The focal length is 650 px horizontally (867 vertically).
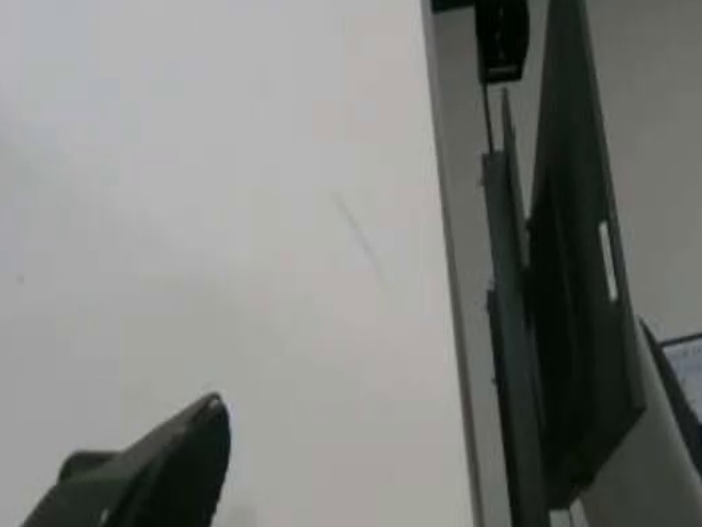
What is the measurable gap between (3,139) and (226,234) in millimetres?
411

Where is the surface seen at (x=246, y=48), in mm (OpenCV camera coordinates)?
(-161, -254, 1097)

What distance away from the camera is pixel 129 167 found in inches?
42.57

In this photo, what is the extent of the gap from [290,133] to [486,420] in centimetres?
205.9

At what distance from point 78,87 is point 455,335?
27.24 inches

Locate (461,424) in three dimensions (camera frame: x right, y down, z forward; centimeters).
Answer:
(14.9, 16.3, 85.9)

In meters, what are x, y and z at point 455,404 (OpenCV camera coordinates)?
(0.142, 0.144, 0.869)

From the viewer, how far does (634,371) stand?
753mm

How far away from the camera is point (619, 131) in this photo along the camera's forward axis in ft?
10.343

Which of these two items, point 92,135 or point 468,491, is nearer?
point 468,491

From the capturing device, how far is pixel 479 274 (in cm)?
311.9

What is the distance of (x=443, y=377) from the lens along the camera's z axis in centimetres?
88.4

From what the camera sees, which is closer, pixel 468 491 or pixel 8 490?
pixel 468 491

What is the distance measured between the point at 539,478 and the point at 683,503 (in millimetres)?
882

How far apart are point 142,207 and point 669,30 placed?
305.0 centimetres

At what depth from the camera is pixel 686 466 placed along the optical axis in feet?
5.113

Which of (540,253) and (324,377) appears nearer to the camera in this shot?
(324,377)

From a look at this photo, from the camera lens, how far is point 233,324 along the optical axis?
973 mm

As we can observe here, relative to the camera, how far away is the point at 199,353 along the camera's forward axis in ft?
3.186

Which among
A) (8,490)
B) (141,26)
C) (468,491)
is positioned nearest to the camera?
(468,491)

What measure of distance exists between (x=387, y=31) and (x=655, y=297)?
90.72 inches

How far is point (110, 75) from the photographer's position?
113.7 centimetres

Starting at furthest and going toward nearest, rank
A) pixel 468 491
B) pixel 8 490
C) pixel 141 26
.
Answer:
1. pixel 141 26
2. pixel 8 490
3. pixel 468 491
